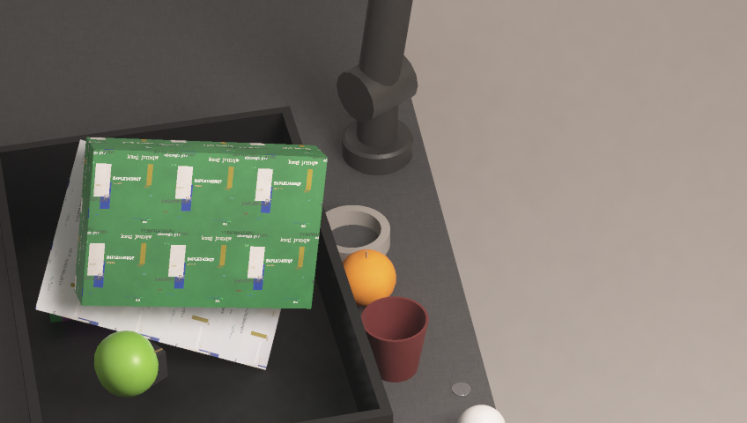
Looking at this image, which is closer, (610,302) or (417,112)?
(610,302)

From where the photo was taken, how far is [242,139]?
2924 millimetres

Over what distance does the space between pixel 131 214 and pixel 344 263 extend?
1.093 ft

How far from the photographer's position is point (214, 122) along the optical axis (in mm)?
2896

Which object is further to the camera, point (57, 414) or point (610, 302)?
point (610, 302)

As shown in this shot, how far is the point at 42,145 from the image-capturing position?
9.375 feet

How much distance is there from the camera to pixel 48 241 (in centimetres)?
289.0

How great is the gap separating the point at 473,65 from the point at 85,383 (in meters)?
1.870

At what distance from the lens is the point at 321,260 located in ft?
9.027

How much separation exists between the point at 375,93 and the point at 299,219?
0.356 meters

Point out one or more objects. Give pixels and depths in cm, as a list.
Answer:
- box (199, 224): 257.8 cm
- coin (461, 389): 267.0 cm

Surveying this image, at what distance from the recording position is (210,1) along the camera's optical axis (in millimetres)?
3332

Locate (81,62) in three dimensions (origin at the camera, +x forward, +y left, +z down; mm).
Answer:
(3210, 428, -219)

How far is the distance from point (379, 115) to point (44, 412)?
0.633 m

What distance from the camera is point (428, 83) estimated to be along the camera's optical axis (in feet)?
14.261

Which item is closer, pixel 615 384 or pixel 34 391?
pixel 34 391

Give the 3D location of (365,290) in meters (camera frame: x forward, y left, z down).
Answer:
(2.748, 0.011, 0.099)

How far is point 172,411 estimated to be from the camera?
2.641m
